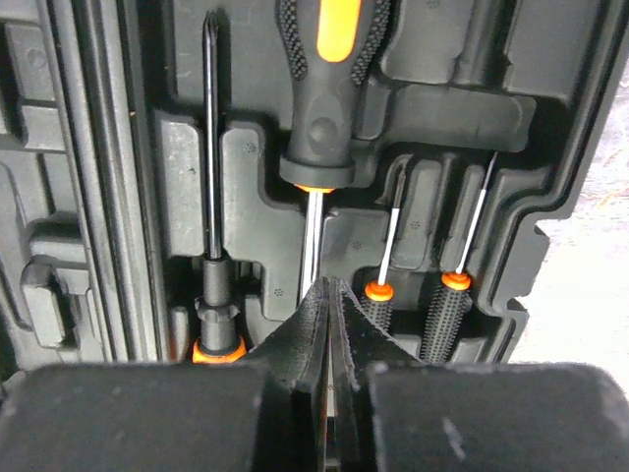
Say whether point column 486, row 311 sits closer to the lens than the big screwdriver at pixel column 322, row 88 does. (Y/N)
N
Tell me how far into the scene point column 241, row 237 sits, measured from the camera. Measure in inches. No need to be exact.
6 inches
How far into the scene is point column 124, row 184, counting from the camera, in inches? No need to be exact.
5 inches
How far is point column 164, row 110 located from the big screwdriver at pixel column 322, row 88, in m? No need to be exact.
0.05 meters
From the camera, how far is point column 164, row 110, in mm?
136 millimeters
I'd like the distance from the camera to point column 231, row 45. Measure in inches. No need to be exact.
5 inches
